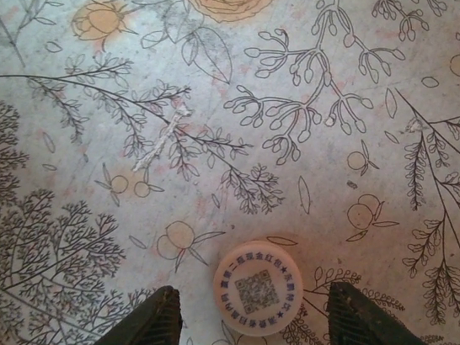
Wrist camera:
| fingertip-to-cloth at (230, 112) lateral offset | 1 centimetre left |
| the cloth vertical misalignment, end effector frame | 4 centimetres up |
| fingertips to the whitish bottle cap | 1 centimetre |
